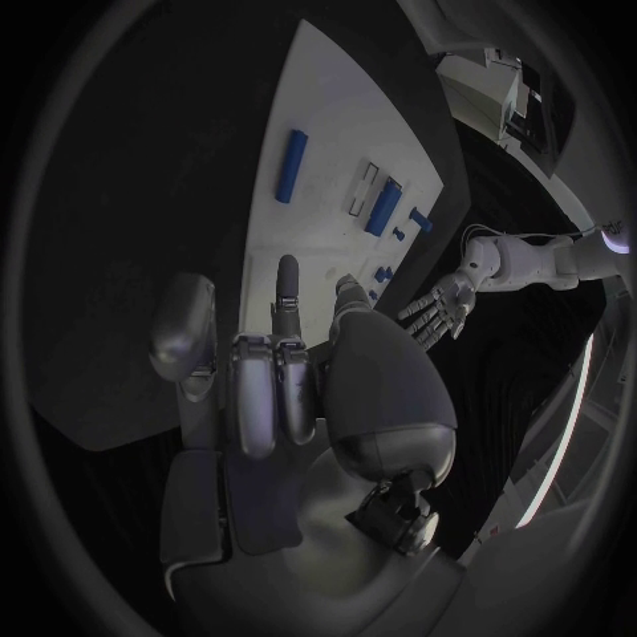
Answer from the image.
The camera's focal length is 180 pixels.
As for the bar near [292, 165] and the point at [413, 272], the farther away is the point at [413, 272].
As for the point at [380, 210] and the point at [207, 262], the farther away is the point at [380, 210].
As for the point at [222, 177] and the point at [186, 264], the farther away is the point at [186, 264].
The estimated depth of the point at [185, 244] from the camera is 12.7 centimetres.
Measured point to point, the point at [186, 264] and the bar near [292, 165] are 11.8 centimetres apart.
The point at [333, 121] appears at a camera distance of 12.5 centimetres.
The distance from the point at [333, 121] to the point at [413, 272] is 49.5 centimetres.
